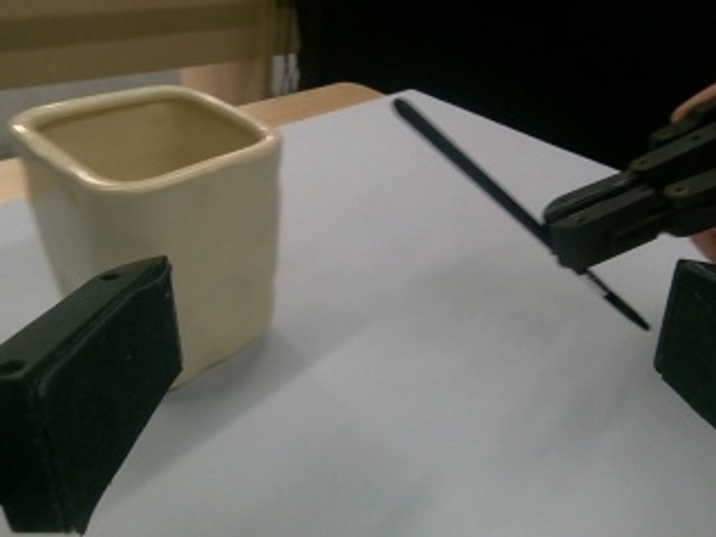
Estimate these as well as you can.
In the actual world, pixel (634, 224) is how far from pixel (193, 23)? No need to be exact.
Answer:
1.66 meters
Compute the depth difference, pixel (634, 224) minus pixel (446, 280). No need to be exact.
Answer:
-0.13 meters
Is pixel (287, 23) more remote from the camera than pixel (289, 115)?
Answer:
yes
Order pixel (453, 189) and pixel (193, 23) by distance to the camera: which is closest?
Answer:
pixel (453, 189)
